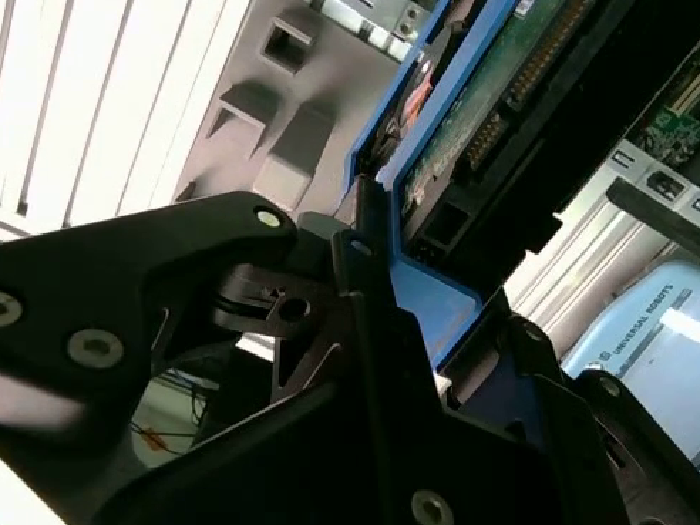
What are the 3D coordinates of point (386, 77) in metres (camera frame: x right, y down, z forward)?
(0.028, -0.139, 0.426)

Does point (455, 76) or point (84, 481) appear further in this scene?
point (455, 76)

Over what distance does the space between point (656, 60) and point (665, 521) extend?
0.088 meters

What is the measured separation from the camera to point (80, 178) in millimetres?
498

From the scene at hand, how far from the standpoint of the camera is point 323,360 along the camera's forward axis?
96 millimetres

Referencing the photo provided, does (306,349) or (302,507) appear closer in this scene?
(302,507)

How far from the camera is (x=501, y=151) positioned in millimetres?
123

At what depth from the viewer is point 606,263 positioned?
1.613 ft

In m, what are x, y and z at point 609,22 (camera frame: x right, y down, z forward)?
(0.051, -0.047, 0.109)

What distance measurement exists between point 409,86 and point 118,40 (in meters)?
0.317

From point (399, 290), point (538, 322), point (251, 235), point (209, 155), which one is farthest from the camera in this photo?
point (538, 322)

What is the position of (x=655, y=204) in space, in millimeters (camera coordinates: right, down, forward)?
(173, -33, 311)

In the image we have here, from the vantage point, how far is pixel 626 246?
0.482 meters

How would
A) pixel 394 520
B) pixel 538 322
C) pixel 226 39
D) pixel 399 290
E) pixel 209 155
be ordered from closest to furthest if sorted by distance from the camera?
pixel 394 520 → pixel 399 290 → pixel 226 39 → pixel 209 155 → pixel 538 322

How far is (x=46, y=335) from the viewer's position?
68 millimetres

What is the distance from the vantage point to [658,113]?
0.411 m

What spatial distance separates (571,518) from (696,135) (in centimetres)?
43.5

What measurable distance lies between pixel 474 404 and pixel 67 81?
45.3 cm

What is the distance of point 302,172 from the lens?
12.74 inches

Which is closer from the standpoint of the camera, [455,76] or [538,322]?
[455,76]

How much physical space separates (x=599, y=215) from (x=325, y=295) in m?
0.423

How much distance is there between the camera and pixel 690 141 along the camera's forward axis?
1.374 ft

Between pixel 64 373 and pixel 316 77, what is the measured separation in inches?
15.65
